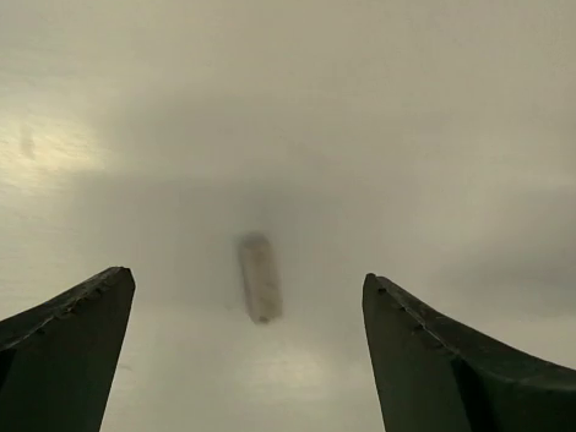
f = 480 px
depth of the point at (357,204):
34.5 cm
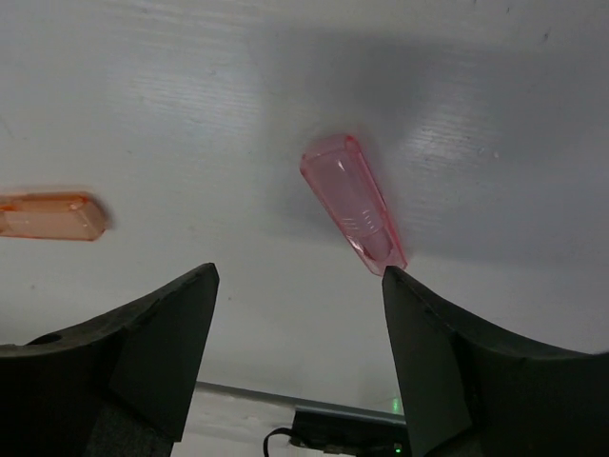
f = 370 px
depth of the orange stick at (53,217):
19.3 cm
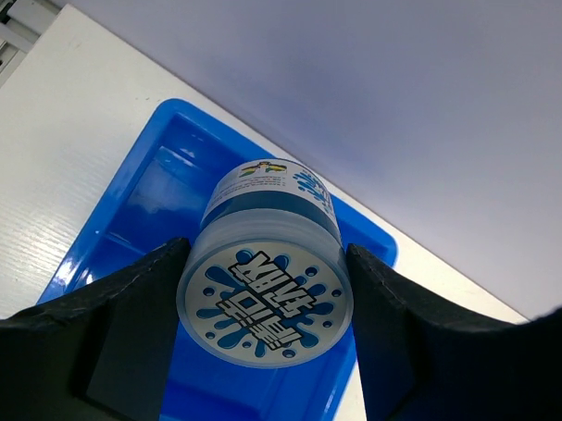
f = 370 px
depth of the round blue-white tape roll at (266,294):
11.9 cm
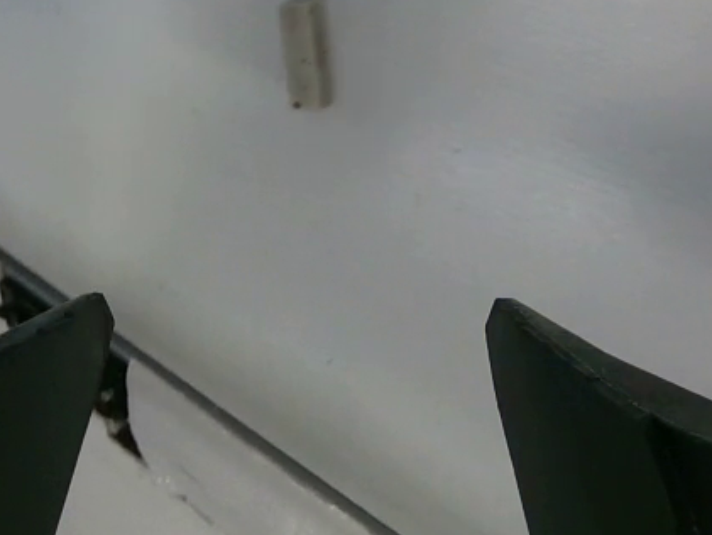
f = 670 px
depth of the point at (227,276):
45.3 cm
